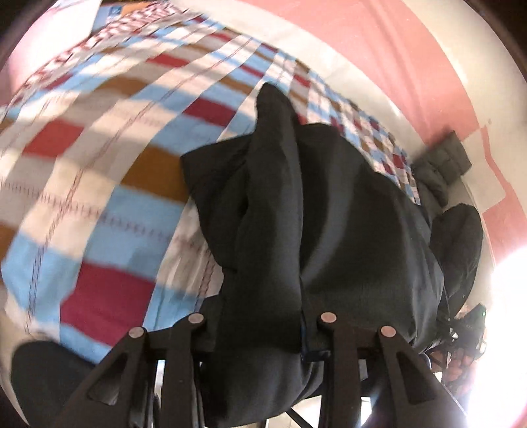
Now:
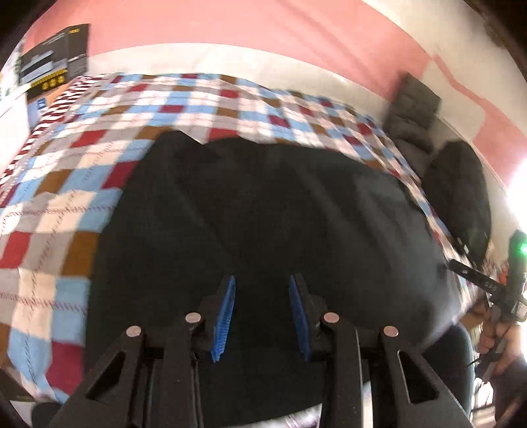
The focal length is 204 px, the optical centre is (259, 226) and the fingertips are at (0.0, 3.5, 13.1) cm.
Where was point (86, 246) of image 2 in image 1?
[162, 163]
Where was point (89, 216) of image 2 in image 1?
[166, 134]
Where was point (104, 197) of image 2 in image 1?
[185, 123]
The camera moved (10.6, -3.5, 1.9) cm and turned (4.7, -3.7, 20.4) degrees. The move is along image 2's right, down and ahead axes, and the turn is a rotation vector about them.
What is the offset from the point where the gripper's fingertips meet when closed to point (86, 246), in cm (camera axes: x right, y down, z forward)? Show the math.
Same point in image 1: (162, 163)
Lens distortion: too large to triangulate
Depth ≈ 18.0 cm
Right of the camera ≈ -21.1 cm
Down from the camera ≈ 2.5 cm
From the fingertips = (right, down, depth) - fingertips = (-21.1, 2.5, 18.0) - (0.0, 3.5, 13.1) = (-21.1, -1.0, 4.9) cm
Between the fingers? no
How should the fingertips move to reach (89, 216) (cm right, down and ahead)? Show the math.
Same point in image 1: (166, 134)
Lens distortion: too large to triangulate
Depth ≈ 20.5 cm
Right of the camera ≈ -23.3 cm
Down from the camera ≈ -1.3 cm
From the fingertips = (right, down, depth) - fingertips = (-23.3, -1.3, 20.5) - (0.0, 3.5, 13.1) = (-23.3, -4.8, 7.4) cm
Between the fingers? no
